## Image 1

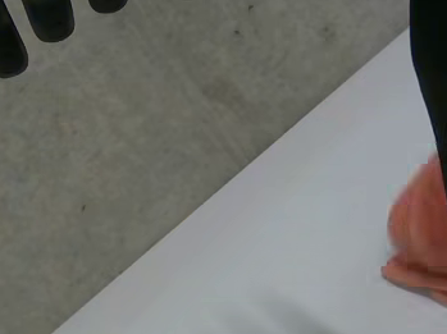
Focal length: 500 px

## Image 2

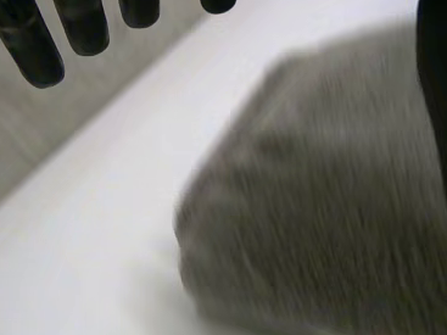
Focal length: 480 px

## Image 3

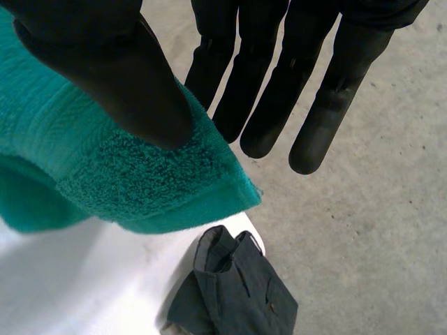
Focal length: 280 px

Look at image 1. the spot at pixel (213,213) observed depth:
63 cm
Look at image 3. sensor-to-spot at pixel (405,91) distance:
60 cm
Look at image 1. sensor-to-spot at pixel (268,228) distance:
48 cm
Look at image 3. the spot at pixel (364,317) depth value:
76 cm
